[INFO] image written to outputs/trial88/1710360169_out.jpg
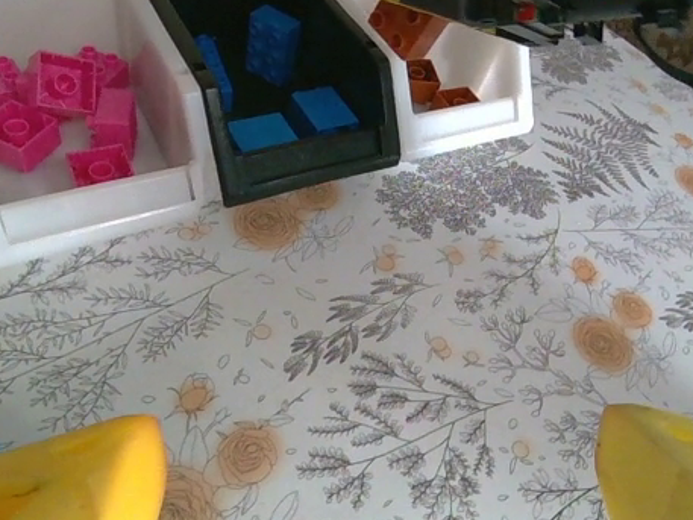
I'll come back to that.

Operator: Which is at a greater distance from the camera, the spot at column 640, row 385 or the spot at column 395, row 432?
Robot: It would be the spot at column 640, row 385.
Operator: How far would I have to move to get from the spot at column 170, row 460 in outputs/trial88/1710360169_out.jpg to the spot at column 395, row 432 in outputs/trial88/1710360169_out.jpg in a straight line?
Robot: Estimated: 107 mm.
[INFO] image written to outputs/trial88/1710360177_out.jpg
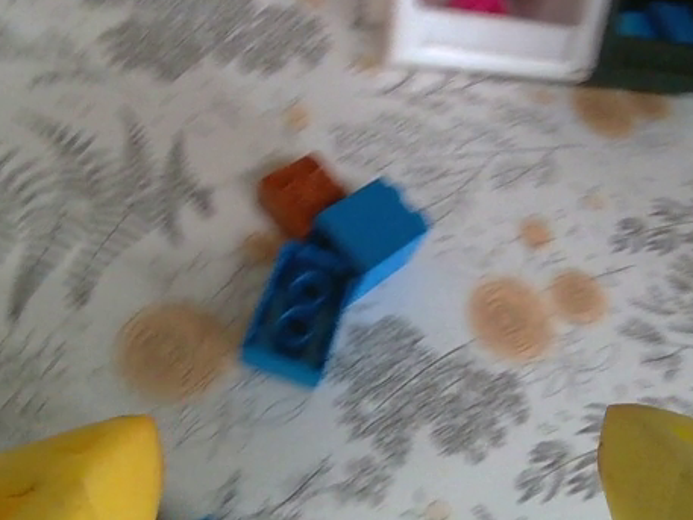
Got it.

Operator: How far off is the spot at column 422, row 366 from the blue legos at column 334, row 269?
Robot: Approximately 57 mm.
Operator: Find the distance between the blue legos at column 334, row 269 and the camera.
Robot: It's about 233 mm away.
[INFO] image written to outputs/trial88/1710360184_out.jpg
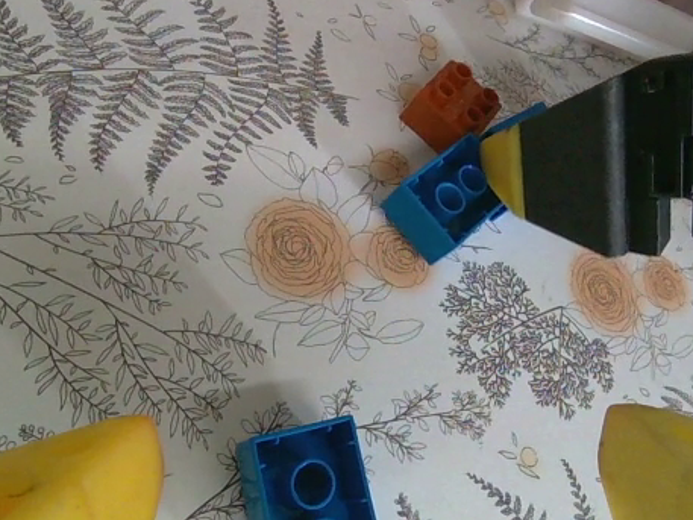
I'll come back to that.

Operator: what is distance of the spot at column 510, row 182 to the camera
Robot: Close to 211 mm.
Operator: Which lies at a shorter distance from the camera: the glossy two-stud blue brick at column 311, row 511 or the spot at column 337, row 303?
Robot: The glossy two-stud blue brick at column 311, row 511 is closer to the camera.
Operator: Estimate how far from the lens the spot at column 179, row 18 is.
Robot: Somewhere near 235 mm.
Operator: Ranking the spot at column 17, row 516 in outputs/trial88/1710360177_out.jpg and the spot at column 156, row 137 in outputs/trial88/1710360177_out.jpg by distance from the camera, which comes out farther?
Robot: The spot at column 156, row 137 in outputs/trial88/1710360177_out.jpg is farther.
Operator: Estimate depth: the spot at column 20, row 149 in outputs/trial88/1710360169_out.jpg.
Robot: The depth is 331 mm.
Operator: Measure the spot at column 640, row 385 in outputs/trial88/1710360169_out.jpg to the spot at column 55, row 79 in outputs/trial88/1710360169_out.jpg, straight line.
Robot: ~385 mm
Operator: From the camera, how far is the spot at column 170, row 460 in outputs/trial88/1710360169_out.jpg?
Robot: 274 mm, roughly.
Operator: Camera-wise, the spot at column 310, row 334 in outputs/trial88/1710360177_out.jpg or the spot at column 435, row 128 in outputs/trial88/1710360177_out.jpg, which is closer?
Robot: The spot at column 310, row 334 in outputs/trial88/1710360177_out.jpg, I think.
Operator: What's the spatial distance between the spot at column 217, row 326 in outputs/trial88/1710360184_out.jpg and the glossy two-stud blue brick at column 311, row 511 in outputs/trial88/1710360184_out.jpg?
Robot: That's roughly 65 mm.
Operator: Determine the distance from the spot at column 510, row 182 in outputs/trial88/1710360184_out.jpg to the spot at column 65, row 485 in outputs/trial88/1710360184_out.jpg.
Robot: Close to 176 mm.
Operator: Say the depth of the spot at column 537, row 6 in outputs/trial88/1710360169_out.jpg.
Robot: The depth is 228 mm.
